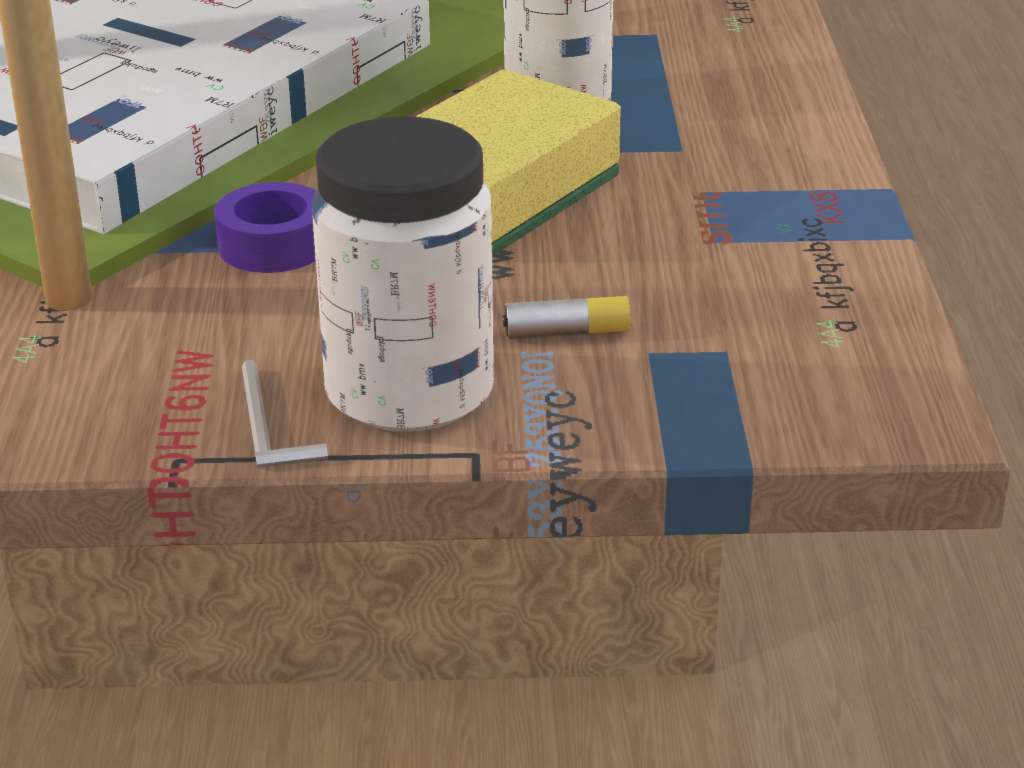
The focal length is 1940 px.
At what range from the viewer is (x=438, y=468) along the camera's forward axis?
0.71m

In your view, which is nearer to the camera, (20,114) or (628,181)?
(20,114)

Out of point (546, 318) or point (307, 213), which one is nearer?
point (546, 318)

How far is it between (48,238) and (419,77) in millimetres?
260

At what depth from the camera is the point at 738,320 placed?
2.626 feet

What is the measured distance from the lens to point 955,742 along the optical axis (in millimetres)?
1663

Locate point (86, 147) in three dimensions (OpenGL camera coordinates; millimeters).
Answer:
(-190, 105, -866)

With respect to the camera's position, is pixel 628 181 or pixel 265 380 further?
pixel 628 181

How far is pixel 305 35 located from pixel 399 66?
0.06m

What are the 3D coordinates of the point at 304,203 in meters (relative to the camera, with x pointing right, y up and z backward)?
(-0.091, 0.079, -0.854)

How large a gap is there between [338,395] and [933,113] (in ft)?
6.99

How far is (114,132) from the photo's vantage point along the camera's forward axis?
0.88 m

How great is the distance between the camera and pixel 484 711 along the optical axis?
5.579ft

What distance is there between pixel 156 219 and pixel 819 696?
1015 mm

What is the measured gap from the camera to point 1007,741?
1664 millimetres

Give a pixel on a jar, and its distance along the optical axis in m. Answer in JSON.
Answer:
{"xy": [404, 272], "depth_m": 0.690}

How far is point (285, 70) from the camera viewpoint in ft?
3.07

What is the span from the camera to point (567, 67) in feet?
3.06
